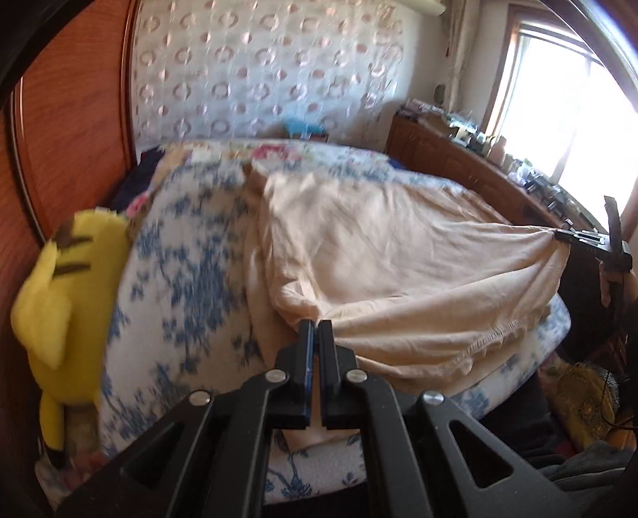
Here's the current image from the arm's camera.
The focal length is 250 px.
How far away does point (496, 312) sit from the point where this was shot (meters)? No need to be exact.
around 0.20 m
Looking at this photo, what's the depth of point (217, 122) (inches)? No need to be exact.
around 65 in
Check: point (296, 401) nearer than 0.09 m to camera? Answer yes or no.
yes
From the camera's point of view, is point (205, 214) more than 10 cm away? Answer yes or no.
yes
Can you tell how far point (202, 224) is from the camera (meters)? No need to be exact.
around 0.27 m
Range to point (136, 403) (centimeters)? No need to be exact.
around 12 cm
